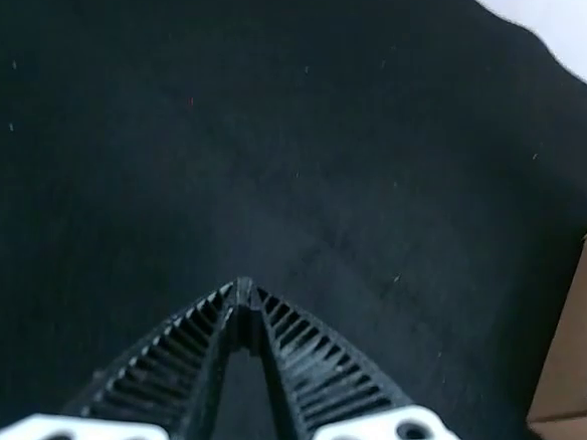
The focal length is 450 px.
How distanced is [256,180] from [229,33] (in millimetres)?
106

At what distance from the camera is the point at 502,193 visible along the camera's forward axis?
0.882ft

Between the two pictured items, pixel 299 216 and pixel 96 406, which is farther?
pixel 299 216

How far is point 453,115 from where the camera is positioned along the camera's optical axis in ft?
0.96

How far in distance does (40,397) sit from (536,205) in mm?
268

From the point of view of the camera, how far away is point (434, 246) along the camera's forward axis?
23.3cm

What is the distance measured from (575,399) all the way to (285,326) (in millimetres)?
140

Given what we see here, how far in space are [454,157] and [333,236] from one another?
0.11 metres

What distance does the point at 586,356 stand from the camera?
0.19 meters

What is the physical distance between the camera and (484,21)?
365 millimetres

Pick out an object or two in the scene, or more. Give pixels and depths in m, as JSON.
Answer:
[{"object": "task box", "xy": [584, 337], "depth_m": 0.199}]

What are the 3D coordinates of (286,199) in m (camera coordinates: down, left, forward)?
(-0.010, 0.003, 0.221)

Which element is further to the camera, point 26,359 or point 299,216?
point 299,216

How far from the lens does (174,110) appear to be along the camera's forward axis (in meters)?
0.23

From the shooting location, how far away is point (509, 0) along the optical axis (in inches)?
15.19

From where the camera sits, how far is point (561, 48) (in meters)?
0.39

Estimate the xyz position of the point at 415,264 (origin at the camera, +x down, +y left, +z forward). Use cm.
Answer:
(2.2, -6.0, 22.4)
